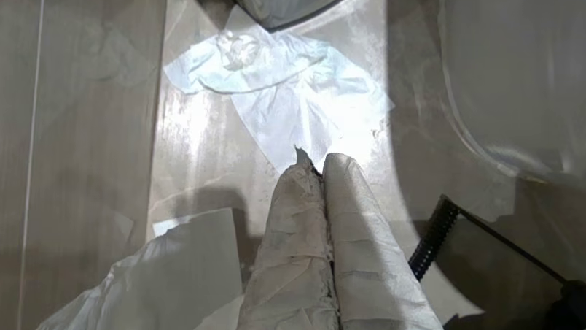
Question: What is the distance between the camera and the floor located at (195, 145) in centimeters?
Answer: Roughly 61.0 centimeters from the viewpoint.

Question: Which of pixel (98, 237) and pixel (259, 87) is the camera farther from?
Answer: Pixel (259, 87), I'd say.

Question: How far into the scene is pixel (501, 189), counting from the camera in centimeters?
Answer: That's 62.4 centimeters.

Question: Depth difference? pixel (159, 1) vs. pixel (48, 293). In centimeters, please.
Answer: By about 20.2 centimeters.

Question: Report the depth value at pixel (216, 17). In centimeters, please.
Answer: I'd say 61.0 centimeters.

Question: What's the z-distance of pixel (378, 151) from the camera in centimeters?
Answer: Roughly 62.3 centimeters from the viewpoint.

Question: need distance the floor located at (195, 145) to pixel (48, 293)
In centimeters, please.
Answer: Around 27.7 centimeters, point to point.

